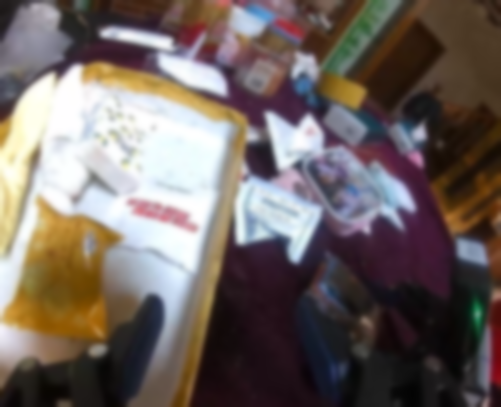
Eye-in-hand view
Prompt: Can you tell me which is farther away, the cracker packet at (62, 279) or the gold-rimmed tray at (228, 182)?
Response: gold-rimmed tray

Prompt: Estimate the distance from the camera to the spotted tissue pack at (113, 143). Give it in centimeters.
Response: 16.1

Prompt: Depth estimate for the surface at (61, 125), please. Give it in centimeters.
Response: 14.6

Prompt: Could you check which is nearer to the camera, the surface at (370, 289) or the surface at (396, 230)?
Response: surface at (370, 289)

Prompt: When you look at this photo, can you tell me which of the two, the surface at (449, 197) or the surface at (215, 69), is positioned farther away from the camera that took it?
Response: surface at (449, 197)

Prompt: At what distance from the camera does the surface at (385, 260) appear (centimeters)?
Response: 31.4

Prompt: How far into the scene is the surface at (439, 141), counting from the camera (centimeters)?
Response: 267.4

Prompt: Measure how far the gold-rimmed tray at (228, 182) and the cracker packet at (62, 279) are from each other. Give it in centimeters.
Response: 15.1

